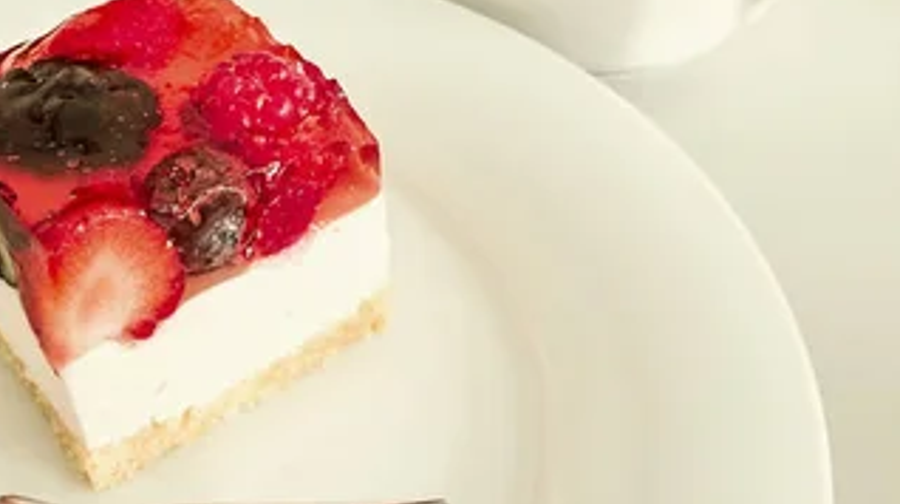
- The strawberry slice at <100, 278>: how wide?
- That'd be about 2.1 cm.
